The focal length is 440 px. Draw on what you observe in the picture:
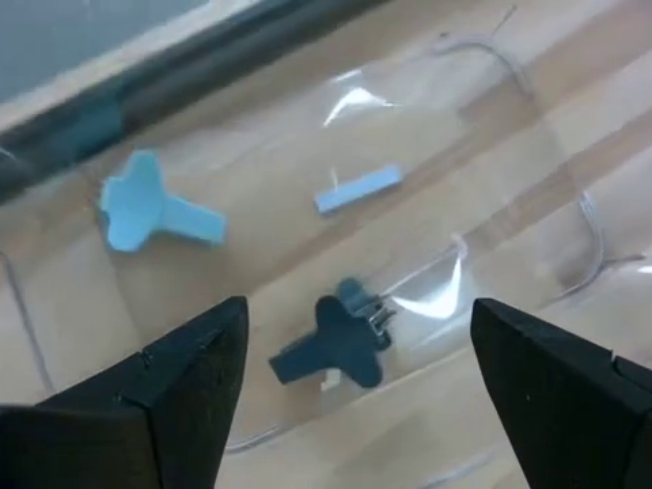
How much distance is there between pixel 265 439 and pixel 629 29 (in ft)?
0.973

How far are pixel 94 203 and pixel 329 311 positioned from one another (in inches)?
4.96

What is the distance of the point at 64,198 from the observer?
0.204 meters

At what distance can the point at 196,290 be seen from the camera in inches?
8.04

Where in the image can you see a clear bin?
(522,178)

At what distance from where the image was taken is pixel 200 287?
0.671ft

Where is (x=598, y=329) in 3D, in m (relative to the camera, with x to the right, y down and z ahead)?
(0.137, 0.043, 0.221)

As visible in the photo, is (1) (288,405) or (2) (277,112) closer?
(1) (288,405)

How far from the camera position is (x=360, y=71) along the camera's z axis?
0.230 meters

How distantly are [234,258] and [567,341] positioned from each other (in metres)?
0.155

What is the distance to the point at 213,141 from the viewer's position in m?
0.216

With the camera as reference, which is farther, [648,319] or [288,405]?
[648,319]

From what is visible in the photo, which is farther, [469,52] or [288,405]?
[469,52]

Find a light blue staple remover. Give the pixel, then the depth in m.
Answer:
(156, 215), 0.169 m

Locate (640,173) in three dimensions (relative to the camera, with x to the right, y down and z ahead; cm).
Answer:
(17.0, -3.9, 23.8)

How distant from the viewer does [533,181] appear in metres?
0.231

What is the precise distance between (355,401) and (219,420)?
12.9 cm

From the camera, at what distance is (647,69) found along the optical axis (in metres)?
0.249

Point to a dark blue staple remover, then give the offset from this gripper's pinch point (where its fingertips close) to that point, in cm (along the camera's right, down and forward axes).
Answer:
(338, 341), offset (-0.4, 1.6, 5.5)

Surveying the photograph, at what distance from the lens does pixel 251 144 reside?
21.8 centimetres
